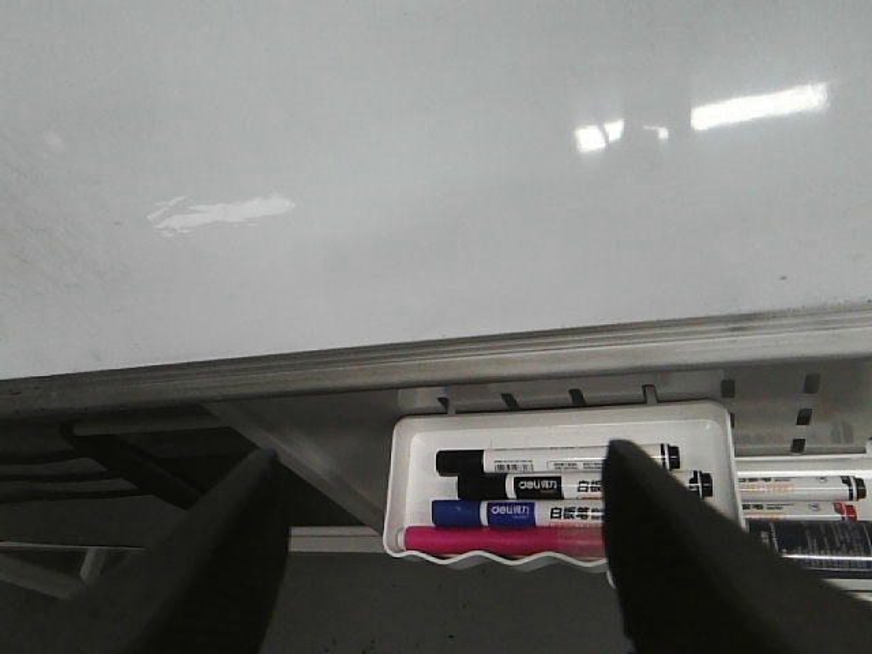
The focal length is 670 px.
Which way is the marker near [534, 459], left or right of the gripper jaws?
right
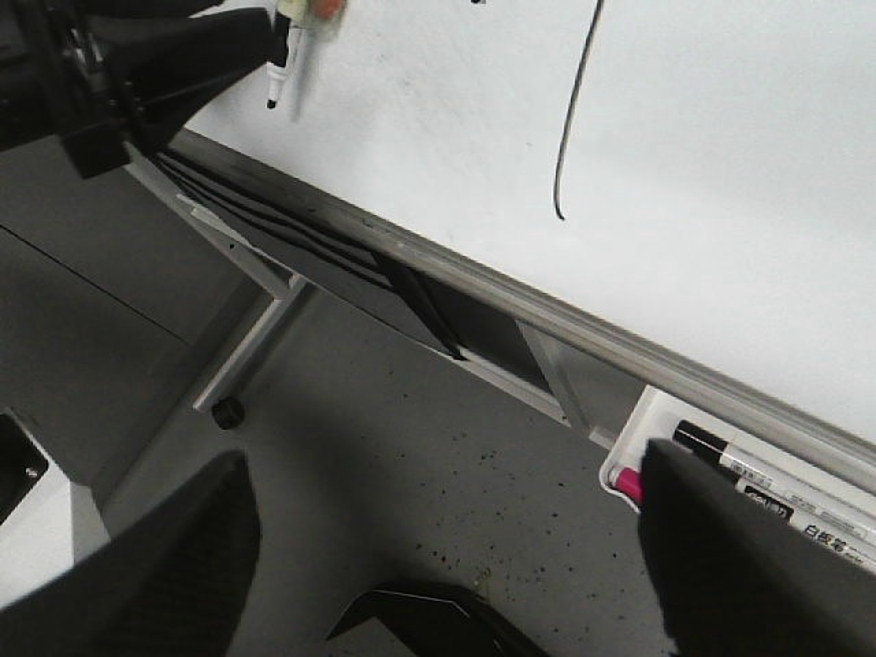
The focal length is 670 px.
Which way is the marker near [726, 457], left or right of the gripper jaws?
right
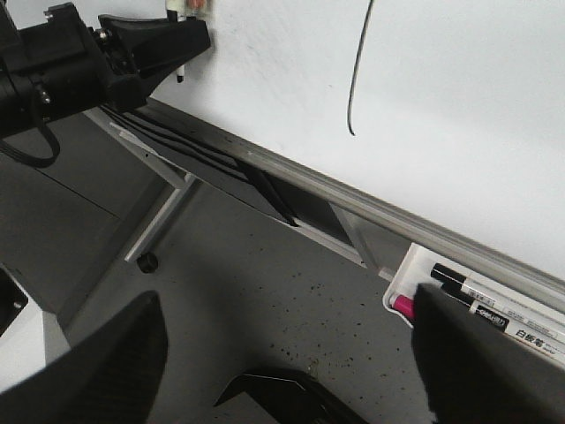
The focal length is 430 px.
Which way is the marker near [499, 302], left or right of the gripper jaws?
right
